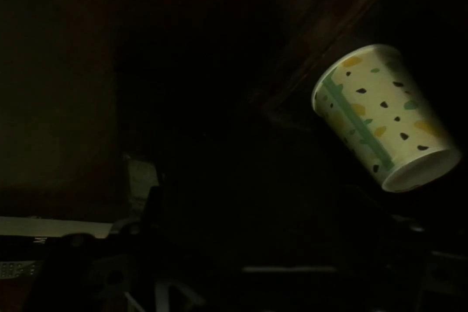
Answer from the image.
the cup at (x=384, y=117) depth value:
26.5 centimetres
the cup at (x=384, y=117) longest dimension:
13.2 centimetres
